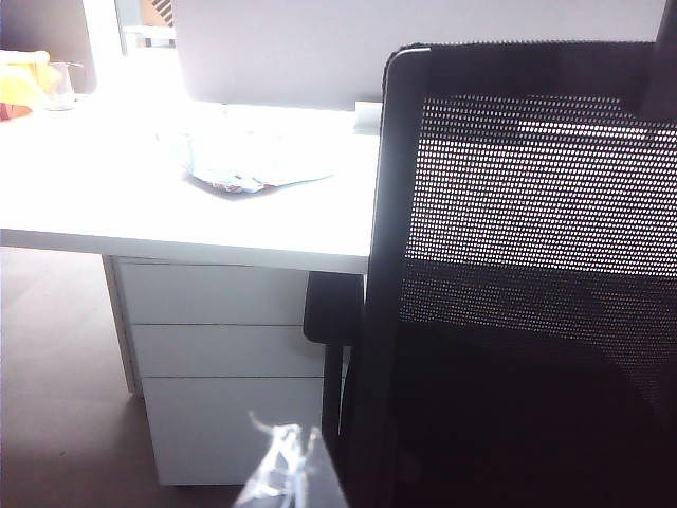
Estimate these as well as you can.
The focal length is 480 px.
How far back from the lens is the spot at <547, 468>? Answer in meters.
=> About 0.554 metres
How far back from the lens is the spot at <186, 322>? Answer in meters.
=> About 0.937 metres
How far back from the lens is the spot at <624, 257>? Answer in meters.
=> About 0.427 metres
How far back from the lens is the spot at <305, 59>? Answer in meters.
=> About 1.139 metres
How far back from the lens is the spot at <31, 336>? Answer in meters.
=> About 1.725 metres
